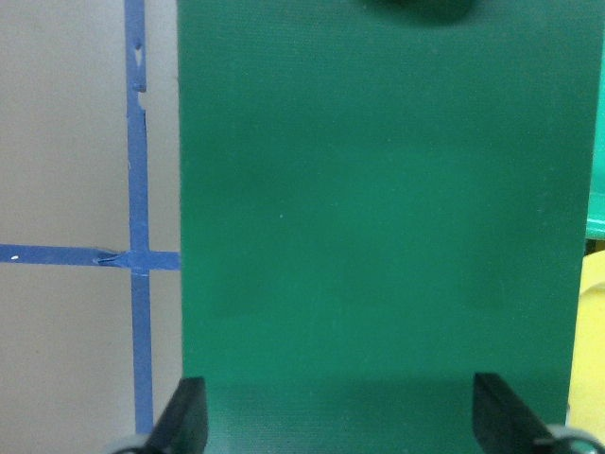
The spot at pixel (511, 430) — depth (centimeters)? 11.7
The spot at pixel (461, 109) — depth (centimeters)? 15.5
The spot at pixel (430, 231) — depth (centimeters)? 16.1
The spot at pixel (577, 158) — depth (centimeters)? 15.6
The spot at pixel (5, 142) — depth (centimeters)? 23.0
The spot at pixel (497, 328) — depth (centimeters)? 16.6
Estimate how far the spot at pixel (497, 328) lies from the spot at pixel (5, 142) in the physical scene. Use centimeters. 25.3
